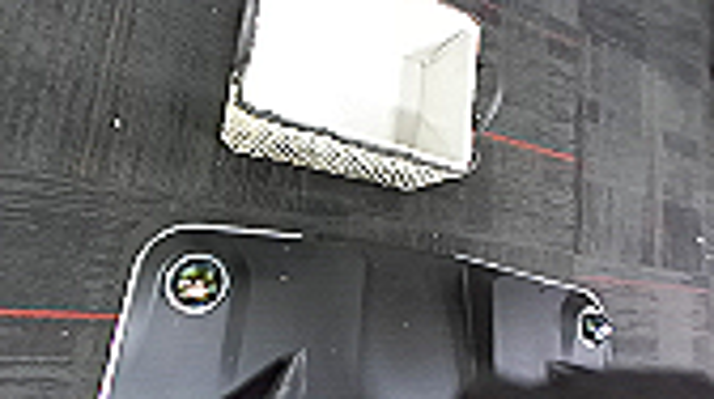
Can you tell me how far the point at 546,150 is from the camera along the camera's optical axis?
0.963 metres

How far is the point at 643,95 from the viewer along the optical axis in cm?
115.8

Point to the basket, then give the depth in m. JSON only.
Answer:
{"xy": [354, 91], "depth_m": 0.735}

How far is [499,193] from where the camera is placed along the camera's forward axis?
34.88 inches

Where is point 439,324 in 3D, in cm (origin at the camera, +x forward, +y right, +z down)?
(50.2, 11.6, 15.2)

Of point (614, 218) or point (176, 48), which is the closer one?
point (176, 48)

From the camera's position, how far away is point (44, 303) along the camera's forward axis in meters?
0.523

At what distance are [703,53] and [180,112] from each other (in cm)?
171.2

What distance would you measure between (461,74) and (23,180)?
0.694 metres

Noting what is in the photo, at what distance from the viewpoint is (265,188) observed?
66.5 centimetres

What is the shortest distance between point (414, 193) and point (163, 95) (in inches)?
19.36

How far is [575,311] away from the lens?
545 mm

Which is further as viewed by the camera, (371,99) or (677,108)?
(677,108)

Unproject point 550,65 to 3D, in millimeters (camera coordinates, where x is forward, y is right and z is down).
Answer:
(996, 521, -380)

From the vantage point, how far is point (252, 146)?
1.992 ft

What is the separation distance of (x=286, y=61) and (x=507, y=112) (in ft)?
1.800

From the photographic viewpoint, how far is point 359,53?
29.34 inches

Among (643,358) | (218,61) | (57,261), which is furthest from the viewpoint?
(643,358)
